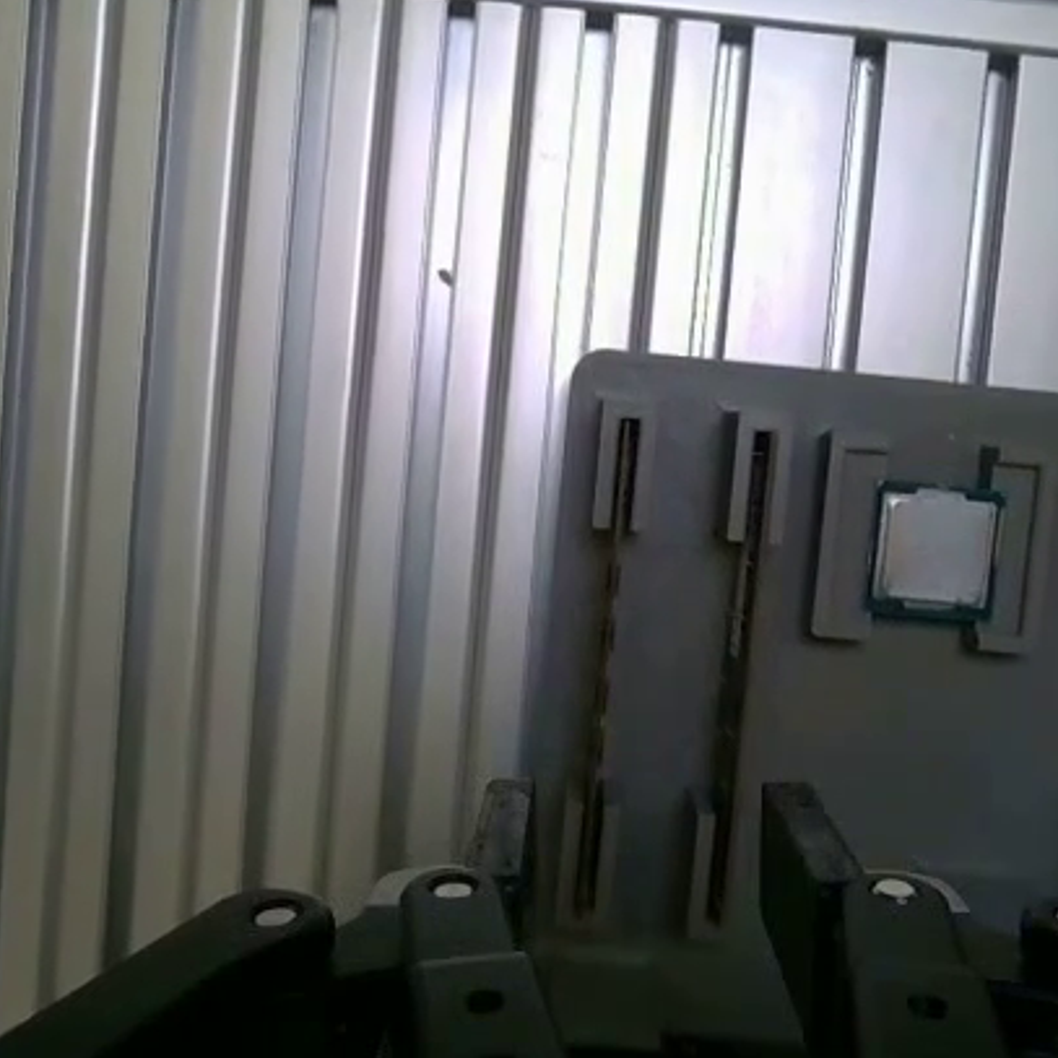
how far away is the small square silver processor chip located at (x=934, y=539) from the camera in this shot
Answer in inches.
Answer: around 11.1 inches
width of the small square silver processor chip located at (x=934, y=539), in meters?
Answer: around 0.033 meters
